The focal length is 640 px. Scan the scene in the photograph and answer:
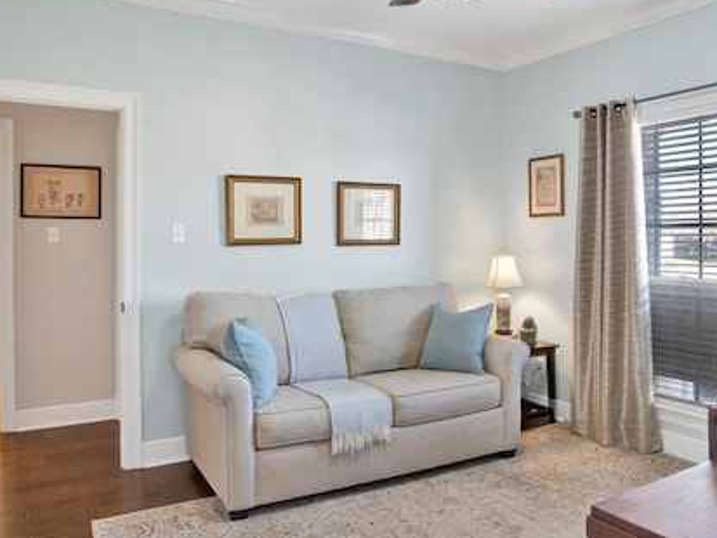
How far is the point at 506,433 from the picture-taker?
3632 mm

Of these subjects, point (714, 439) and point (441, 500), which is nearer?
point (714, 439)

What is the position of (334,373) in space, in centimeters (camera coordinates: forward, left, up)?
(369, 13, -60)

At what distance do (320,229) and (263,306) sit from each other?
0.74 meters

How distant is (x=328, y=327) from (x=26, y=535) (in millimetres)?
1723

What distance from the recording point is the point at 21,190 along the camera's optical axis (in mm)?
4468

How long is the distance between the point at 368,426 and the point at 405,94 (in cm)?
240

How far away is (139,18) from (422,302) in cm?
236

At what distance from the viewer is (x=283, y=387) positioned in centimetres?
342

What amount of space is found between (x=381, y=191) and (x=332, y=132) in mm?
525

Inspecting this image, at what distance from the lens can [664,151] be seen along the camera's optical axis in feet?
12.2

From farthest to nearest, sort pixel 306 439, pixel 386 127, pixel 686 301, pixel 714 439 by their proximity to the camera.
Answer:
pixel 386 127 → pixel 686 301 → pixel 306 439 → pixel 714 439

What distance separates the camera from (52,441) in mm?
4218

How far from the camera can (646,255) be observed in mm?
3720

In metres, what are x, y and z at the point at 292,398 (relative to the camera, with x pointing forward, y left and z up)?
(3.18, 0.32, -0.63)

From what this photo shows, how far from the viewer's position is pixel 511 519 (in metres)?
2.89

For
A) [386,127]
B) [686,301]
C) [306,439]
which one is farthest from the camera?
[386,127]

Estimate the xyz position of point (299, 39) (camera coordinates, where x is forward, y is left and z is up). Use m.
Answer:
(4.04, 0.37, 1.47)

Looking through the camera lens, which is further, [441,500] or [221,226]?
[221,226]

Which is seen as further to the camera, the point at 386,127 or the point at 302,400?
the point at 386,127

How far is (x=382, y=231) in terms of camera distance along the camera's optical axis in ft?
14.4

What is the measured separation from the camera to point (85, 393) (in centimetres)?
471

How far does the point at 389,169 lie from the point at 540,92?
1243mm
